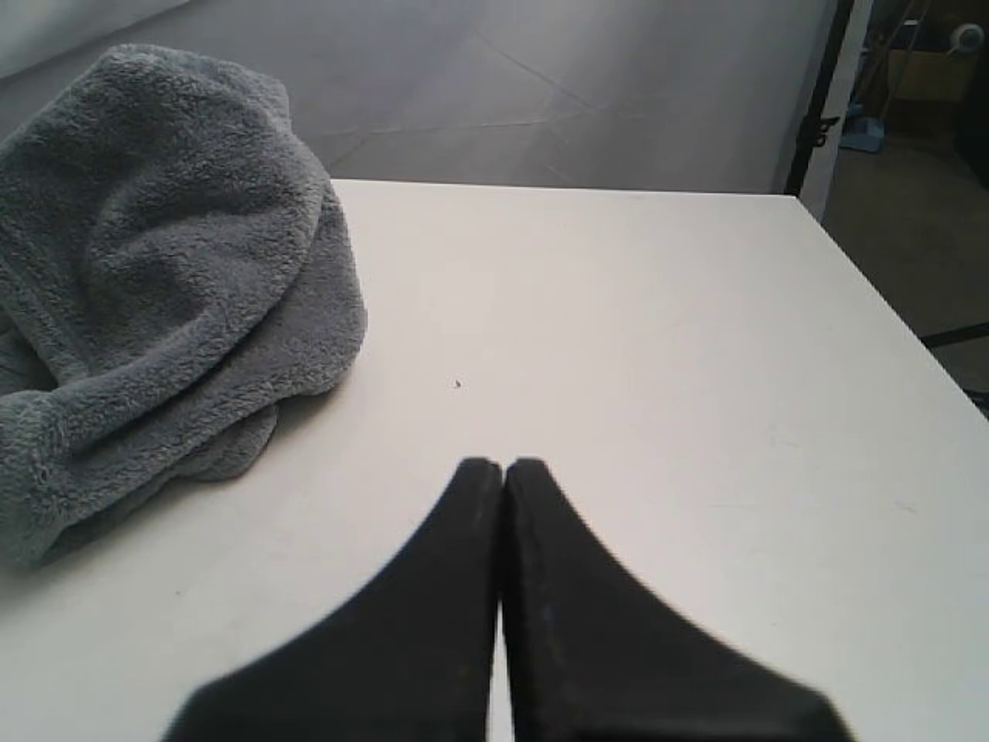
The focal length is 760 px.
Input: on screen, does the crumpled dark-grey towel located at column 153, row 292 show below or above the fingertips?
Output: above
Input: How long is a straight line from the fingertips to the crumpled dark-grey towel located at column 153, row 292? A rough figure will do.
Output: 275 mm
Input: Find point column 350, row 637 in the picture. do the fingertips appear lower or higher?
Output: higher
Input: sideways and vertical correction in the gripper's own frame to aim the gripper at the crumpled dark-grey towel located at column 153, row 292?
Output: left: 150 mm / down: 26 mm
